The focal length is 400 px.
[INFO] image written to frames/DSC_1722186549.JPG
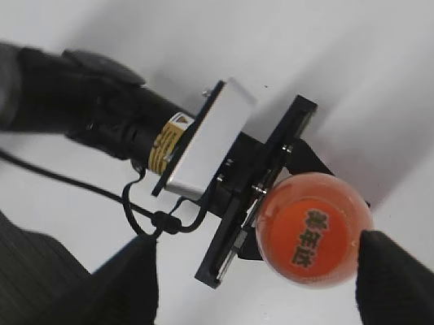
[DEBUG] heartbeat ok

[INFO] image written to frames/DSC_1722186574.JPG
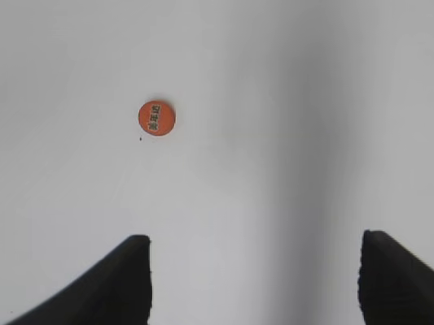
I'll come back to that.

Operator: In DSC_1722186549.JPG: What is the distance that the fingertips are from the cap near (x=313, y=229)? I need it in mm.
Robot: 32 mm.
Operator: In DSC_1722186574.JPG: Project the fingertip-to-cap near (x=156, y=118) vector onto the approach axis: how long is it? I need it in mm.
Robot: 221 mm.
